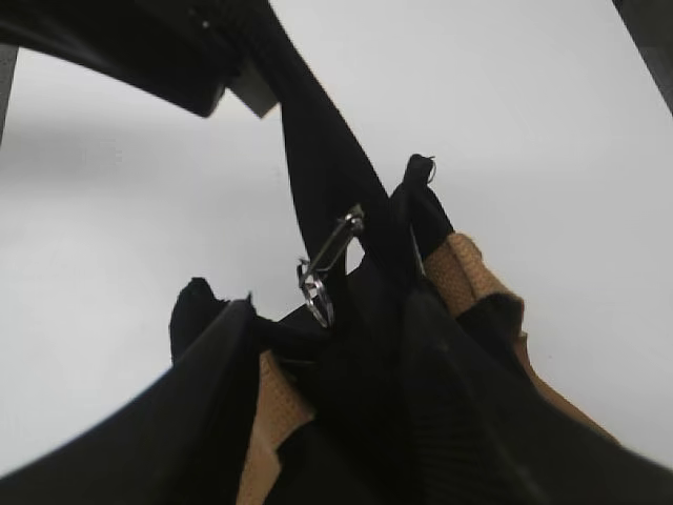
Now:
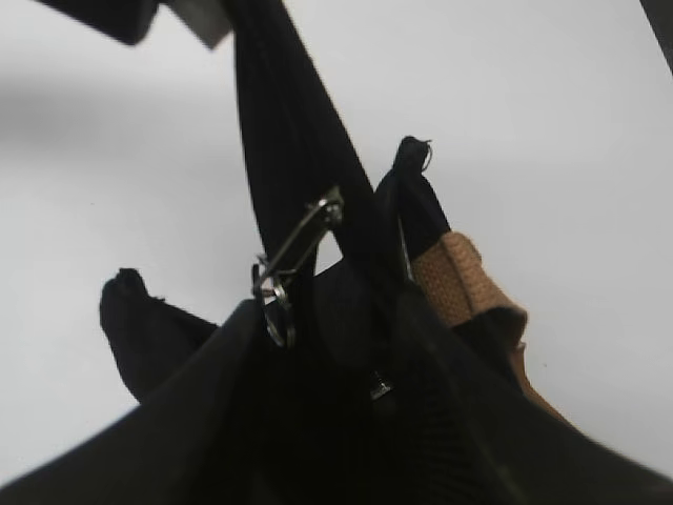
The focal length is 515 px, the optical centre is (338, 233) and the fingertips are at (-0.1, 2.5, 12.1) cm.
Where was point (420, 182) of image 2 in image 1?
[426, 192]
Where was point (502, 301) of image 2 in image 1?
[499, 288]
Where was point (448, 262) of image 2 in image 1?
[453, 258]
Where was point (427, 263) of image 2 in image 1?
[436, 261]
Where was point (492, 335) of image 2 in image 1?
[494, 320]
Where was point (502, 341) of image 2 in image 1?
[503, 328]
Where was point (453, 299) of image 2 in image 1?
[460, 289]
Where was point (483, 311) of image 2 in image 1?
[484, 297]
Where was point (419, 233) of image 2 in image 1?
[427, 235]
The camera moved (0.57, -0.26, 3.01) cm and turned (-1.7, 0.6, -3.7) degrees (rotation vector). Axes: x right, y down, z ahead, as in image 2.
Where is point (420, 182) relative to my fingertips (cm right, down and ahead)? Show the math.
In image 1: (426, 192)
Lens distortion: small
Without the rotation = (426, 192) rotated by (1.7, -0.6, 3.7) degrees = (424, 182)
Disparity in x = 424 − 420 = 4 px, too small to triangulate
Estimated depth ≈ 17.2 cm
Right of the camera = (x − centre x) × depth ÷ focal length = (420 − 338) × 17.2 ÷ 515 = 2.7 cm
Down from the camera = (y − centre y) × depth ÷ focal length = (182 − 233) × 17.2 ÷ 515 = -1.7 cm
Offset = (right, down, depth) − fingertips = (2.7, -1.7, 17.2) − (-0.1, 2.5, 12.1) = (2.8, -4.2, 5.1) cm
Would closing now pinch that exact spot? no
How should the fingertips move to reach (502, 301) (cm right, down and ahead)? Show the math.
In image 1: (499, 288)
Lens distortion: small
Without the rotation = (499, 288) rotated by (1.7, -0.6, 3.7) degrees = (489, 282)
Disparity in y = 282 − 301 = -19 px
Pixels from centre = 282 − 233 = 49 px
Depth = (focal length × move down − pixels from centre × move ahead) ÷ disparity = (515 × (-0.26) − 49 × 3.01) ÷ (-19) = (-133.9 − 147.49) ÷ (-19) = -281.39 ÷ (-19) = 14.8 cm
Right of the camera = (x − centre x) × depth ÷ focal length = (502 − 338) × 14.8 ÷ 515 = 4.7 cm
Down from the camera = (y − centre y) × depth ÷ focal length = (301 − 233) × 14.8 ÷ 515 = 2.0 cm
Offset = (right, down, depth) − fingertips = (4.7, 2.0, 14.8) − (-0.1, 2.5, 12.1) = (4.8, -0.5, 2.7) cm
Would closing now pinch that exact spot? no
